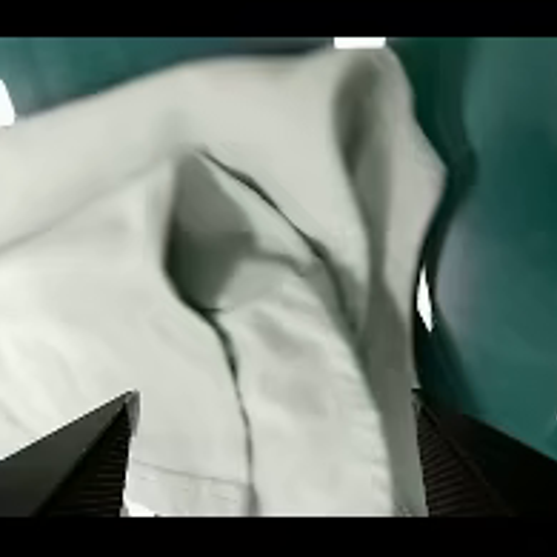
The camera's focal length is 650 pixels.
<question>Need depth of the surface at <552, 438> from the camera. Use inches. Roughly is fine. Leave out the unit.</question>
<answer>9</answer>
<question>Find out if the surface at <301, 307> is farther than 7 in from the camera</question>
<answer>yep</answer>
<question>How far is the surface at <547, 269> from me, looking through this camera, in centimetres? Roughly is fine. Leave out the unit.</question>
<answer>22</answer>
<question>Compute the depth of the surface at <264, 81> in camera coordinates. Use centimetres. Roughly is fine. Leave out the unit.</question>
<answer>24</answer>
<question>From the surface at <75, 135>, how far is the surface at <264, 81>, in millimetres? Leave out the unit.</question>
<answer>103</answer>
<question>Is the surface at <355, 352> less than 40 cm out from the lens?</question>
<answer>yep</answer>
